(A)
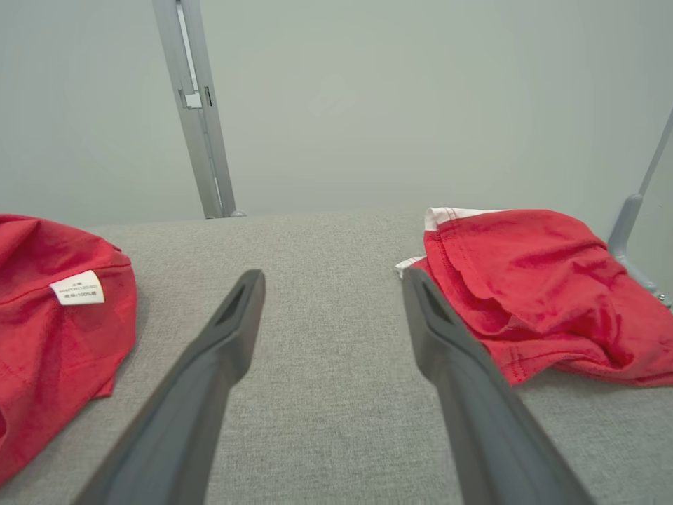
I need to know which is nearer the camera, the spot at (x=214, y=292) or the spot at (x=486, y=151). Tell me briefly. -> Looks like the spot at (x=214, y=292).
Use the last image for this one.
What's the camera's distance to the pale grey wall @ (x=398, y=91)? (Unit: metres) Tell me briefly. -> It's 0.673m away.
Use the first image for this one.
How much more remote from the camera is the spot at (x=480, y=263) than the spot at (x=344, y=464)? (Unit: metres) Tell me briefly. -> 0.099m, approximately.
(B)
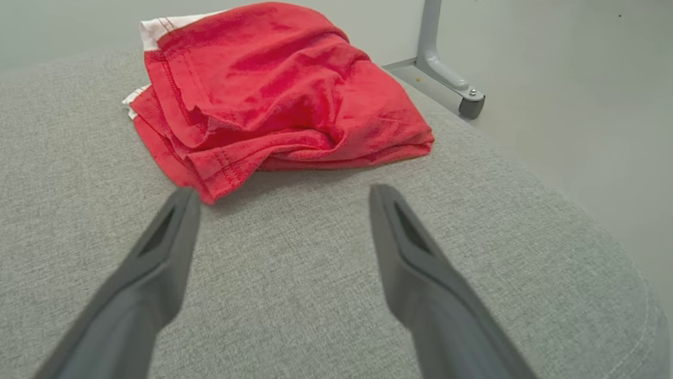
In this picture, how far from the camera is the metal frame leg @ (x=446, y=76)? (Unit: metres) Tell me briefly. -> Its depth is about 1.032m.
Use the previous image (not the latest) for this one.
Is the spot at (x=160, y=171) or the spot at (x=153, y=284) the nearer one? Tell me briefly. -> It's the spot at (x=153, y=284).
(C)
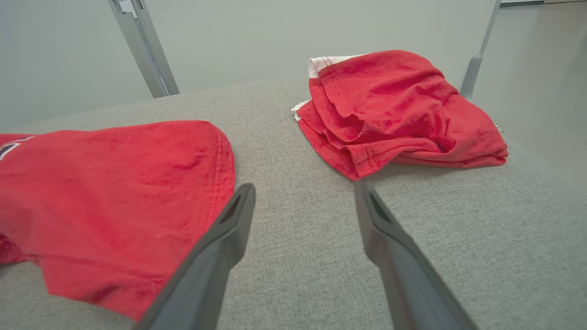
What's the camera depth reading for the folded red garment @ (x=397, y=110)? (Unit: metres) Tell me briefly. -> The depth is 0.225m.
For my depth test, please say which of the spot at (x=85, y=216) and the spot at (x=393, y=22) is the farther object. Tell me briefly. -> The spot at (x=393, y=22), I'd say.
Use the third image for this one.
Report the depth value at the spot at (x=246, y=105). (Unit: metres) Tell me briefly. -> Roughly 0.341m from the viewpoint.
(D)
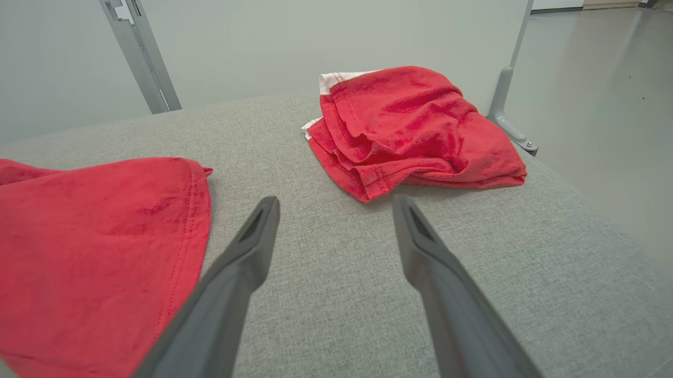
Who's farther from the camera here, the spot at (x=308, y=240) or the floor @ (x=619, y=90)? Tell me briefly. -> The floor @ (x=619, y=90) is further.
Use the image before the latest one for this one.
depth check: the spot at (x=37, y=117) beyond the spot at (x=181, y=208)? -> yes
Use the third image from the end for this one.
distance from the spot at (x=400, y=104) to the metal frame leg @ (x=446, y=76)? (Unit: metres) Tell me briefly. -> roughly 0.808m
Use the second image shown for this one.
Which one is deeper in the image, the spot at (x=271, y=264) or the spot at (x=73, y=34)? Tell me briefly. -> I'd go with the spot at (x=73, y=34).
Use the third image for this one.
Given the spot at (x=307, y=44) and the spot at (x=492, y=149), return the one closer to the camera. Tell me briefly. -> That would be the spot at (x=492, y=149).
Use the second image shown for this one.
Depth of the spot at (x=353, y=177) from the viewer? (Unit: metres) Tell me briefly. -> Roughly 0.269m from the viewpoint.
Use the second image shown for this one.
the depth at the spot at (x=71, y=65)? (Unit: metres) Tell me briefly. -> 0.375m, roughly.
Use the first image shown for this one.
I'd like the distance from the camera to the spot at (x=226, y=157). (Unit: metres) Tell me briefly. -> Estimated at 0.716m.
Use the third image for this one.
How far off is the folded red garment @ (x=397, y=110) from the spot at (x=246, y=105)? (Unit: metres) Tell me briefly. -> About 0.198m.
